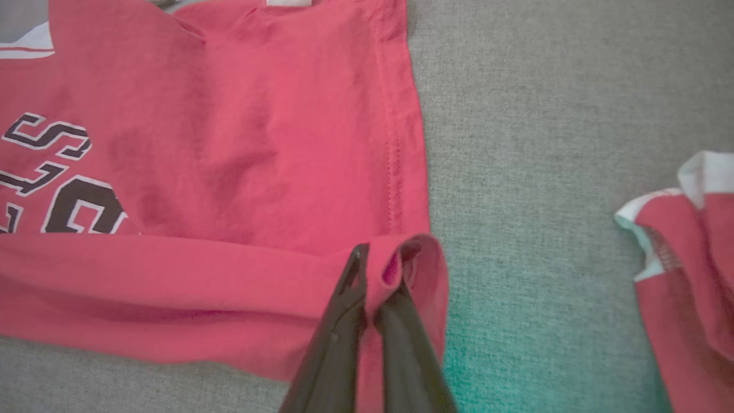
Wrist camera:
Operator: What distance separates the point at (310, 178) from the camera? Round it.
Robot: Depth: 0.13 m.
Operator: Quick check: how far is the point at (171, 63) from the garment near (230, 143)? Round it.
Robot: 0.06 m or so.
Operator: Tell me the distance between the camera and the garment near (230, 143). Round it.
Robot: Depth: 0.13 m.
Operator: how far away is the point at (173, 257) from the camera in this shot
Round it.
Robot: Roughly 0.11 m from the viewpoint.
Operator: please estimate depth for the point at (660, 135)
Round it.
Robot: Approximately 0.11 m.
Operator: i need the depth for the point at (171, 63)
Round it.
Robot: The depth is 0.14 m.
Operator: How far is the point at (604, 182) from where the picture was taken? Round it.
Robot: It's 0.11 m away.
